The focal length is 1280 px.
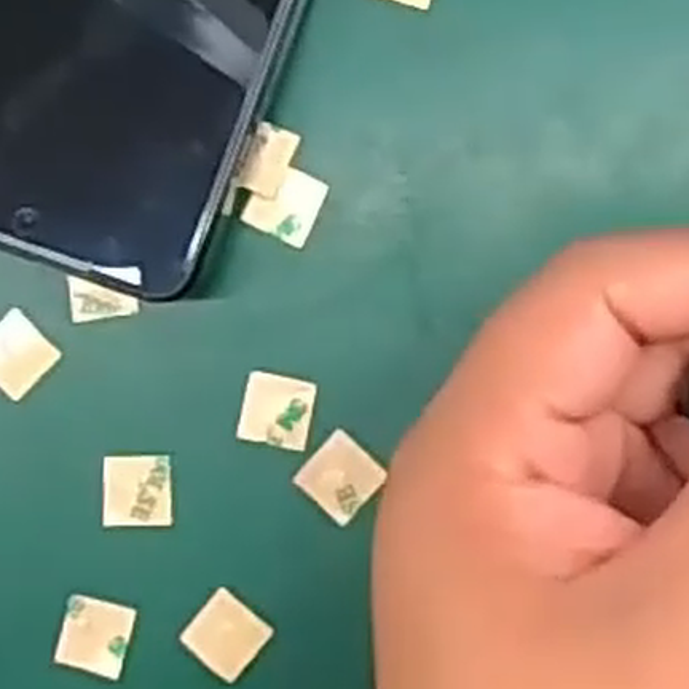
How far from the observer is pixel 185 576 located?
0.29 m

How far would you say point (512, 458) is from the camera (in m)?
0.20

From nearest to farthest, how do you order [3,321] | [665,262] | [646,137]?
[665,262] < [646,137] < [3,321]

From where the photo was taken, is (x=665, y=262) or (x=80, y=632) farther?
(x=80, y=632)

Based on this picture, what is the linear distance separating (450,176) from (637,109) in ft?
0.14

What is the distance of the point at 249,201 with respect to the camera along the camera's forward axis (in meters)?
0.28

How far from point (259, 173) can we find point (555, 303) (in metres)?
0.10

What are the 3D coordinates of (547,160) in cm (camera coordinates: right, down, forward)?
(4.4, -4.0, 27.4)

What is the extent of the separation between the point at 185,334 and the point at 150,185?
0.116 feet

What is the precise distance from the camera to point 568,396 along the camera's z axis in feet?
0.68

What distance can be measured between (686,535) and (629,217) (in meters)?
0.10

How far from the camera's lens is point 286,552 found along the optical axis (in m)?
0.29

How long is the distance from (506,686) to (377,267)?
0.11 m

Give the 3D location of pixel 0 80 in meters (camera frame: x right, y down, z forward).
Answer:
(-0.074, -0.058, 0.283)

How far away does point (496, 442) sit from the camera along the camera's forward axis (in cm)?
20.6

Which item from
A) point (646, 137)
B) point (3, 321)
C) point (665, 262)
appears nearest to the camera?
point (665, 262)

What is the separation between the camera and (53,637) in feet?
0.99

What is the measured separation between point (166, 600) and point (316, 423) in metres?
0.05

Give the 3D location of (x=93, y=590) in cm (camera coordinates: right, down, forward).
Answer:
(-5.5, 5.4, 29.8)

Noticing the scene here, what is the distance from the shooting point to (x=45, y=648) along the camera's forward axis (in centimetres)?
30.1

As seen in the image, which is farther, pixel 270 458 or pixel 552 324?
pixel 270 458

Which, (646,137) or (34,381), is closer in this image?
(646,137)

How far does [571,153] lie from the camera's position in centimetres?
27.3
